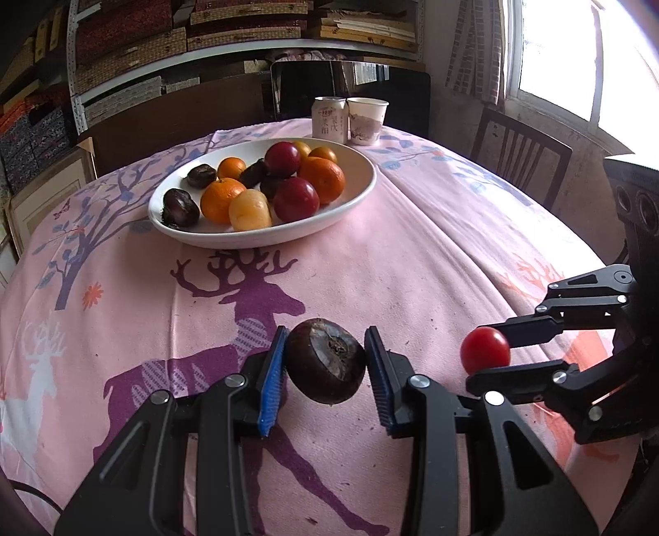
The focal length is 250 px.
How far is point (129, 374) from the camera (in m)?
0.125
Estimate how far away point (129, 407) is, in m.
0.108
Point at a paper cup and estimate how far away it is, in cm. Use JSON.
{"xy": [367, 112], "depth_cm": 36.6}
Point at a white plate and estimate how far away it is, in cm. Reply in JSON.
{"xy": [358, 168], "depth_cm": 28.4}
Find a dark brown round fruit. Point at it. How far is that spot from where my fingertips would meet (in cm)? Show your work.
Where the fingertips would meet: at (325, 337), depth ≈ 13.1 cm
Dark brown round fruit: at (323, 358), depth ≈ 9.8 cm
Ahead = object depth − fingertip depth = 9.8 − 13.1 = -3.3 cm
Right of the fingertips ≈ -0.1 cm
Down from the fingertips ≈ 0.0 cm
Straight-line distance = √(ahead² + right² + down²) = √((-3.3)² + (-0.1)² + 0.0²) = 3.3 cm
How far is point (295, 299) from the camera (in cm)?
17.7
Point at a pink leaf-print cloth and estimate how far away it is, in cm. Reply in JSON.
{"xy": [113, 311], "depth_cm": 15.8}
